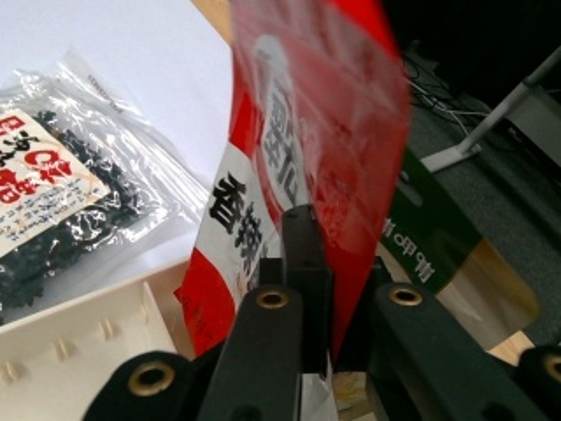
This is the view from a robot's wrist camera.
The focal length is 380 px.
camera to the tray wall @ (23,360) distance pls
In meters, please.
Close to 0.204 meters.
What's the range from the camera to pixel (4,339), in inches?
7.1 inches from the camera.
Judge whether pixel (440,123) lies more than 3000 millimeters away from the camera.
No
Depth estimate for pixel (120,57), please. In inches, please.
14.8 inches from the camera.
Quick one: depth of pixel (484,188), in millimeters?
It's roughly 1595 millimeters from the lens.
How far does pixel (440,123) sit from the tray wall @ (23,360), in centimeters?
roughly 185.9 centimeters
